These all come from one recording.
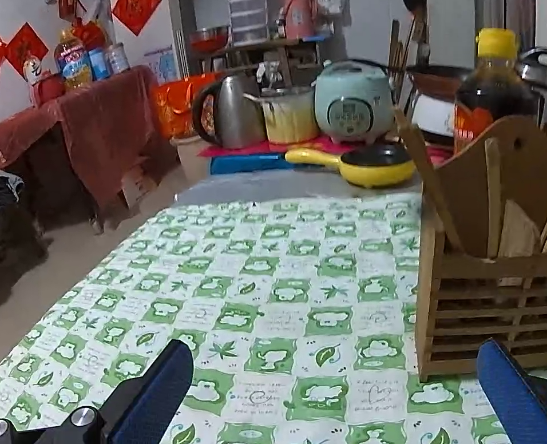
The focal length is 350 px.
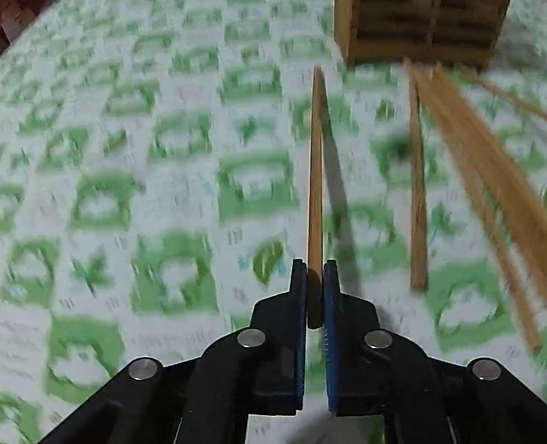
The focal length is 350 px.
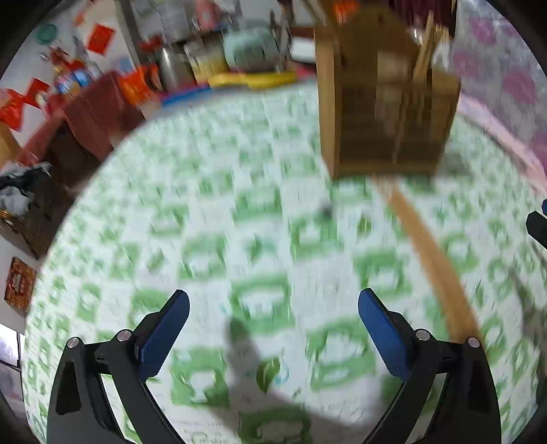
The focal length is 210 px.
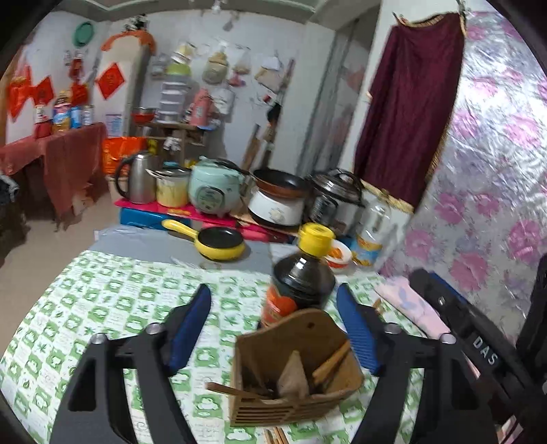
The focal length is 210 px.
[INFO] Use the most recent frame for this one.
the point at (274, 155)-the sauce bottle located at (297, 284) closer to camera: the sauce bottle located at (297, 284)
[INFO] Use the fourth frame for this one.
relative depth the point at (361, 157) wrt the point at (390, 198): 0.16 meters
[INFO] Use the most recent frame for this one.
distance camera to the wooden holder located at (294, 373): 0.20 meters
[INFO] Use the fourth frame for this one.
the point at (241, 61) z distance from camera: 1.65 meters
